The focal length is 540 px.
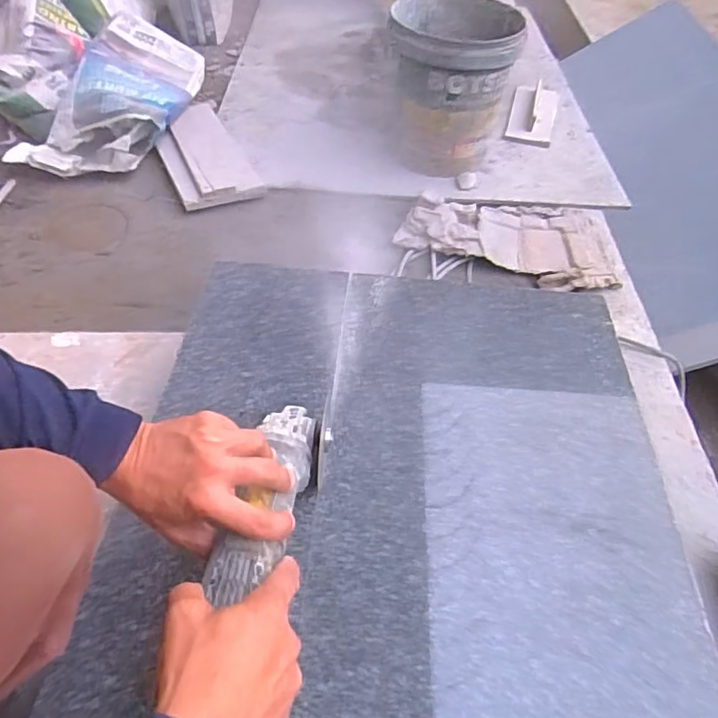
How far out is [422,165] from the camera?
52.15 inches

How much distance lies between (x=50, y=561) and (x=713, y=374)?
1.276m

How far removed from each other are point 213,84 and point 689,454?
1609 mm

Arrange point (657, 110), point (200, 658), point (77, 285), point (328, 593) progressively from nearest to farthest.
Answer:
point (200, 658) < point (328, 593) < point (77, 285) < point (657, 110)

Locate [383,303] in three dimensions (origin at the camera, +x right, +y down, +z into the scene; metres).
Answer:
(0.036, -0.080, 0.787)

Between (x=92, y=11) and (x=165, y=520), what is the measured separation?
1.766 m

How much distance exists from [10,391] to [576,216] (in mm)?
1203

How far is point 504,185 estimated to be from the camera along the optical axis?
1.333 metres

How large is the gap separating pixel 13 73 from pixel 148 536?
132.4 centimetres

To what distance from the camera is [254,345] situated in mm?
722

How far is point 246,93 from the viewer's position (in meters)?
1.604

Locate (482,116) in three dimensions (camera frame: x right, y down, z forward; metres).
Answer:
(0.282, -0.554, 1.230)

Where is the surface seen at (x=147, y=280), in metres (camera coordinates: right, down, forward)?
(-0.421, -0.156, 1.079)

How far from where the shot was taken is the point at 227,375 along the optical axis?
2.257ft

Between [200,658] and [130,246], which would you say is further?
[130,246]

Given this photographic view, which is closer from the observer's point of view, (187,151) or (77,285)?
(77,285)

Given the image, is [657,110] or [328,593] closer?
[328,593]

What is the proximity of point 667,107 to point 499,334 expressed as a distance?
1616mm

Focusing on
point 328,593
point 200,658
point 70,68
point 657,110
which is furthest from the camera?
point 657,110

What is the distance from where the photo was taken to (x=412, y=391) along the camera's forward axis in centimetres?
68.9

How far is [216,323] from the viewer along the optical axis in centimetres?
74.3

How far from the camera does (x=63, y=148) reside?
50.22 inches

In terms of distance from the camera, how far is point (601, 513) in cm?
59.2
